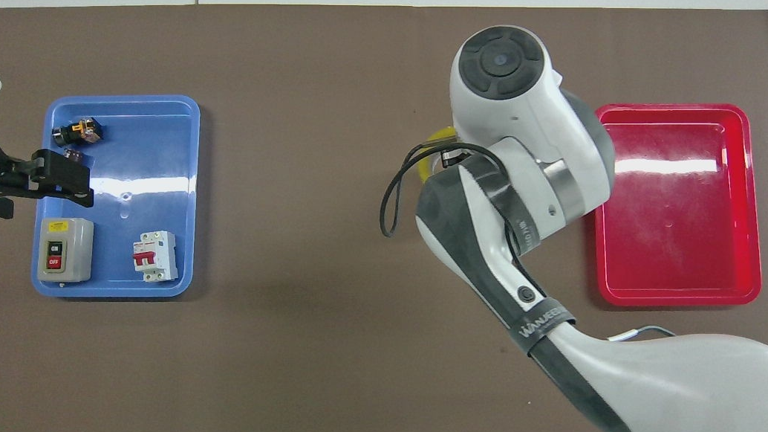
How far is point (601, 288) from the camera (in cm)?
82.1
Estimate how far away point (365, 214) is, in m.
0.857
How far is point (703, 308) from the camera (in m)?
0.834
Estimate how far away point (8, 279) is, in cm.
84.7
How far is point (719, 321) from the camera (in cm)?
84.2
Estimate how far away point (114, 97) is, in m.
0.870
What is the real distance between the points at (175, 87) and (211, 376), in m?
0.494
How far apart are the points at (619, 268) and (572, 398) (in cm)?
53.0
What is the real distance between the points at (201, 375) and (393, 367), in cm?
31.0
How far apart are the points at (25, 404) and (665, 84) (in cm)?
118.8
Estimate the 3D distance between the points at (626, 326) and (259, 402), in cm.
61.3
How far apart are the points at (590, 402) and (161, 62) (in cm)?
86.6
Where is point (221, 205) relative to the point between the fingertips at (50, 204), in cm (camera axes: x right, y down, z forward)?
8.3, -0.8, 29.6
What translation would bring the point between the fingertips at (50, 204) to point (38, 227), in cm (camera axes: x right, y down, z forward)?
-19.2, 2.8, 24.8
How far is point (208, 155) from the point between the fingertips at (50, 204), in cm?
31.9
